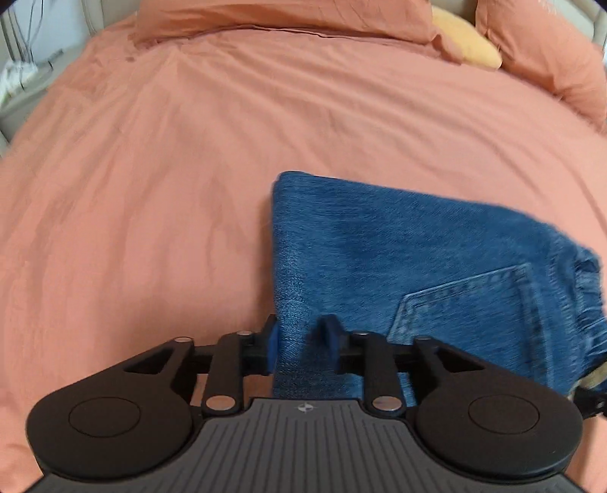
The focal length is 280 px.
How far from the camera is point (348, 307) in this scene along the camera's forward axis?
15.9cm

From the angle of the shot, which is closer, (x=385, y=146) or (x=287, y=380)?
(x=287, y=380)

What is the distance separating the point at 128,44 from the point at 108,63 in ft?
0.28

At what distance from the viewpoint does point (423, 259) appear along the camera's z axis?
17.7 centimetres

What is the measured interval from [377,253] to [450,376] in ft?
0.39

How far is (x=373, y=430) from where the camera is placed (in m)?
0.05

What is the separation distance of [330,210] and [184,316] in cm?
13.1

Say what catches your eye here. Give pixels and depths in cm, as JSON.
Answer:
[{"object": "orange bed", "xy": [151, 189], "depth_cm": 24.0}, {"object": "jeans", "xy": [398, 265], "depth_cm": 17.6}, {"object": "back pocket", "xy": [466, 307], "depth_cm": 16.3}]

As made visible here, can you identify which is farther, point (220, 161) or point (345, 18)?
point (345, 18)

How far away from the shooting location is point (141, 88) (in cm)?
32.1

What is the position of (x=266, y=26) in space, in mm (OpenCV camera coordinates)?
(-76, -451, 423)

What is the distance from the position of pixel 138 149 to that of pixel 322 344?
0.28m

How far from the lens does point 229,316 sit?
0.644 feet

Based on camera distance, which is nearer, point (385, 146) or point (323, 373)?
point (323, 373)

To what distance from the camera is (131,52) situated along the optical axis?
399mm

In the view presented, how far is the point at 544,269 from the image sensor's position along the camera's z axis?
0.17m

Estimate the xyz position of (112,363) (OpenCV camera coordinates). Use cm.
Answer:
(-14.6, 8.4, 16.6)

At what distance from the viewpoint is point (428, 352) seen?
0.08 meters
